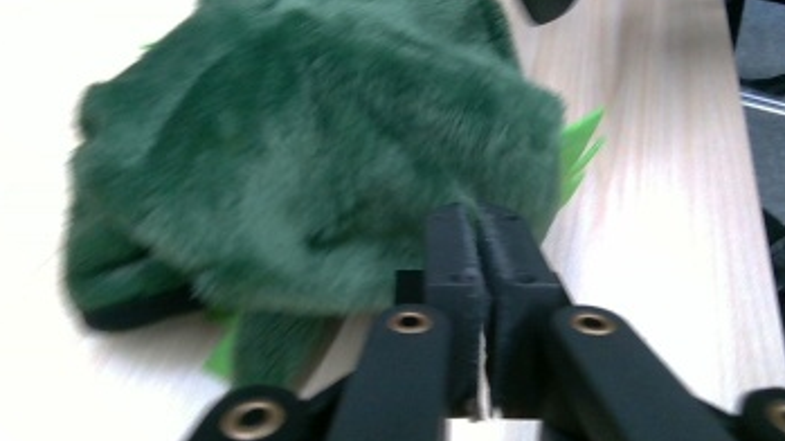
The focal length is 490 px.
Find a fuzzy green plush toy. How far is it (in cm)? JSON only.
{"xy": [329, 109], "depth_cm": 13.6}
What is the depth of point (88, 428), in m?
0.140
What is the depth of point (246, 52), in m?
0.122
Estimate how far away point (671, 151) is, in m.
0.223
